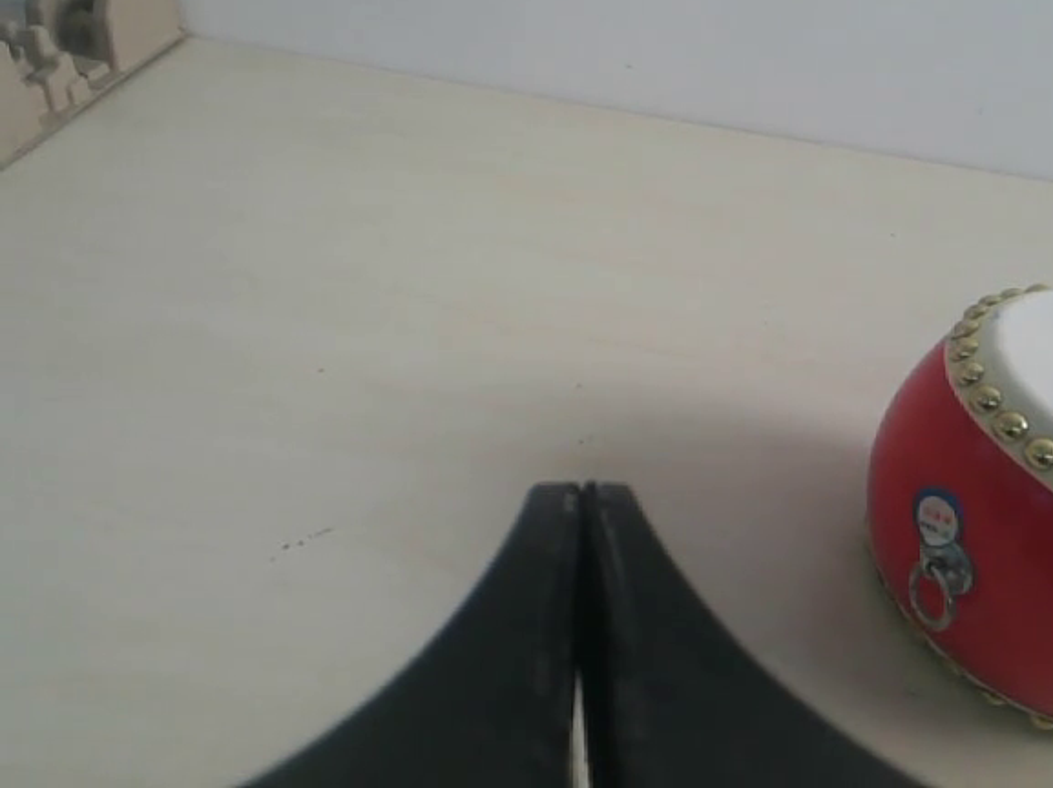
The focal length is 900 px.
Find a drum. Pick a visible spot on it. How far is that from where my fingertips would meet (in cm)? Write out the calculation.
Where the fingertips would meet: pixel (592, 549), depth ≈ 12.0 cm
Drum: pixel (1019, 467), depth ≈ 26.1 cm
Forward = object depth - fingertip depth = 26.1 - 12.0 = 14.1 cm
Right of the fingertips ≈ 12.5 cm
Down from the fingertips ≈ 1.4 cm
Total distance = sqrt(forward^2 + right^2 + down^2) = sqrt(14.1^2 + 12.5^2 + 1.4^2) = 18.9 cm
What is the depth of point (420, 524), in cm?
33.7
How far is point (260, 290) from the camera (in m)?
0.443
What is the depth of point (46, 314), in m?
0.408
